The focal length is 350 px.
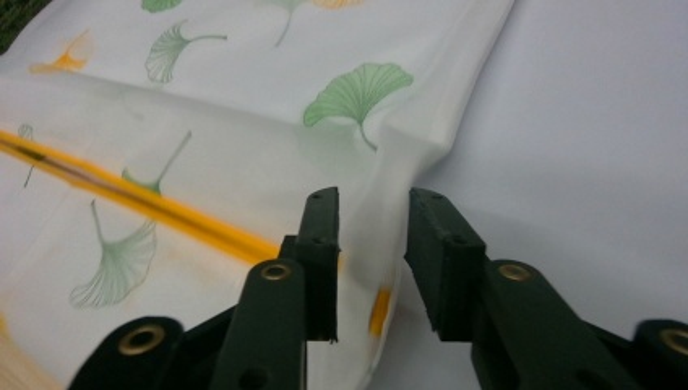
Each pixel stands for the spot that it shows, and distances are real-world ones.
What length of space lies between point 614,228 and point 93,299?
0.228m

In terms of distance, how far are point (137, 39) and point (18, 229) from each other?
0.153 meters

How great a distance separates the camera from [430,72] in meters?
0.166

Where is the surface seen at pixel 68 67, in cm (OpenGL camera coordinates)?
(-21.7, 10.1, -27.7)

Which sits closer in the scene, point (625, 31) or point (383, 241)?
point (383, 241)

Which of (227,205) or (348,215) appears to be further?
(227,205)

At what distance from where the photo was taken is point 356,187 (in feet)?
0.493

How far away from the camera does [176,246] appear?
0.560ft

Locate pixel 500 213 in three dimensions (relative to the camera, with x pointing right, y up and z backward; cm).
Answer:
(6.0, -0.7, -13.4)

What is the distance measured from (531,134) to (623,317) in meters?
0.073

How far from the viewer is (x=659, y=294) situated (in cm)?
10.9

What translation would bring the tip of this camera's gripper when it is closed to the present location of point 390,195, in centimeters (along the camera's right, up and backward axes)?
(0.9, 0.8, -1.7)

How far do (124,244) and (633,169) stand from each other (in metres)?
0.228

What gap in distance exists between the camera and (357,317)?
0.374ft

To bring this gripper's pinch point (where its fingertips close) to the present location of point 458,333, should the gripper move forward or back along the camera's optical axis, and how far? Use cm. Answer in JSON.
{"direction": "back", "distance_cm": 3.8}

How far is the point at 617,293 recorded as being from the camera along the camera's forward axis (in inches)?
4.43

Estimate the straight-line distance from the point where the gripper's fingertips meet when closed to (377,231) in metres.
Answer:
0.015

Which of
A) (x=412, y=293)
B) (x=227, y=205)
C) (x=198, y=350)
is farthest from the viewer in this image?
(x=227, y=205)

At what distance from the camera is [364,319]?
112 mm

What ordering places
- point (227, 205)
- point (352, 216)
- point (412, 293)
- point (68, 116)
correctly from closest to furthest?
point (412, 293)
point (352, 216)
point (227, 205)
point (68, 116)

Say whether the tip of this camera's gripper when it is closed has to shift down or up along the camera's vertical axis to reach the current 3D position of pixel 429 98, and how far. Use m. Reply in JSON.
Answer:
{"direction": "up", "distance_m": 0.052}

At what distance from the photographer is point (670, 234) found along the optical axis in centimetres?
11.5

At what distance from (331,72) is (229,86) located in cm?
6.4

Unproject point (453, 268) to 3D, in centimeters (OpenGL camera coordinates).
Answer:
(2.3, -1.5, -7.3)

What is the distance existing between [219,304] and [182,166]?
0.084 meters

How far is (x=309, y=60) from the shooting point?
0.644 ft

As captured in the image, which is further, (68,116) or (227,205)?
(68,116)
